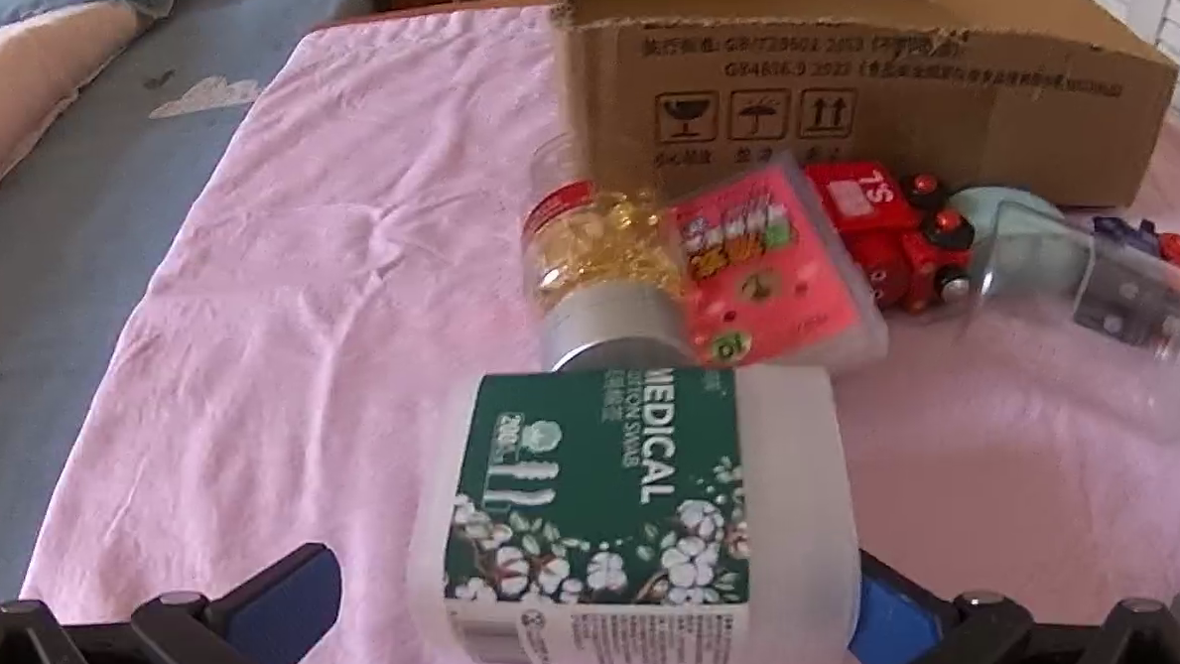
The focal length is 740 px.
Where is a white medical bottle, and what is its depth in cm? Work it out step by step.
Pixel: (643, 522)
Endpoints: (417, 522), (853, 522)
Apparent size = 853 - 417 = 436 px
Physical size ~ 8.2 cm
Depth = focal length * physical size / apparent size = 740 * 8.2 / 436 = 13.9 cm
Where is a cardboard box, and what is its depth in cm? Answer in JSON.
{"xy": [726, 34], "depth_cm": 20.5}
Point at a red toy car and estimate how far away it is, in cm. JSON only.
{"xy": [902, 235], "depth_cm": 21.5}
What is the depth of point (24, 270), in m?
0.42
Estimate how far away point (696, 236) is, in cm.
23.1
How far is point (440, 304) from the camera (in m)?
0.24
